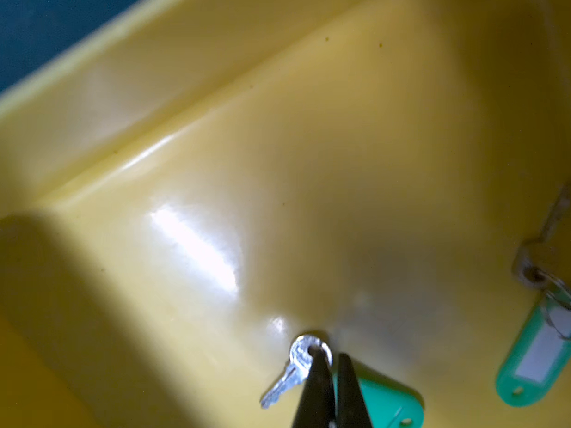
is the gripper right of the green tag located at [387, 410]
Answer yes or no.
No.

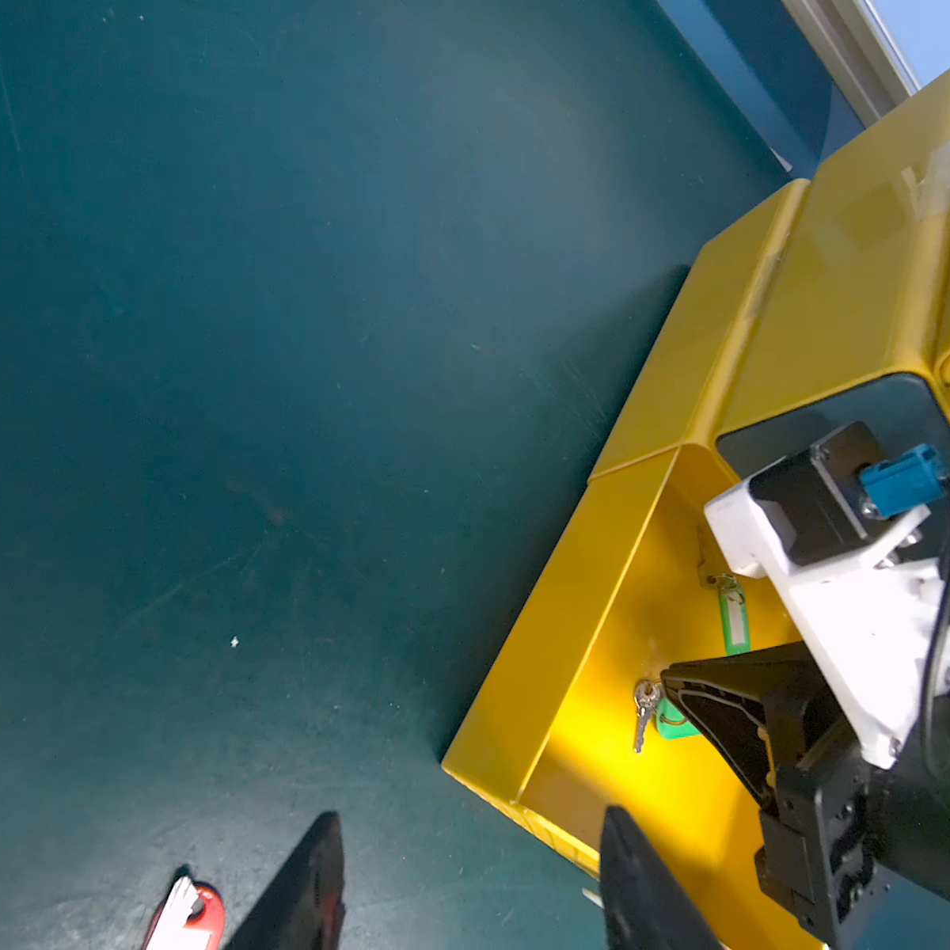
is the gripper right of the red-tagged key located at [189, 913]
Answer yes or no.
Yes.

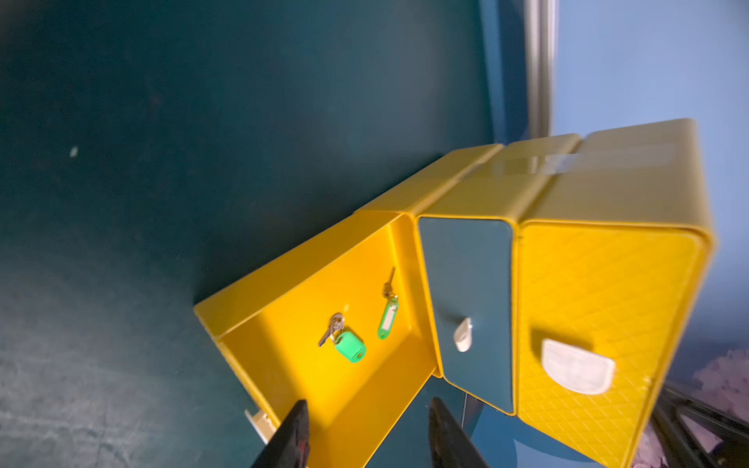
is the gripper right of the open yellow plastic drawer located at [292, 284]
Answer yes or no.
Yes.

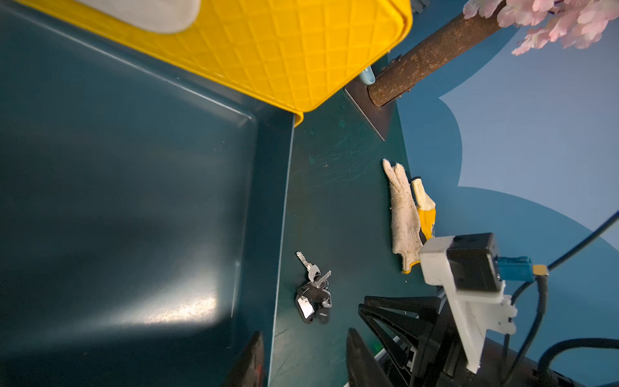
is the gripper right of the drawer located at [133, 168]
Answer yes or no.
Yes.

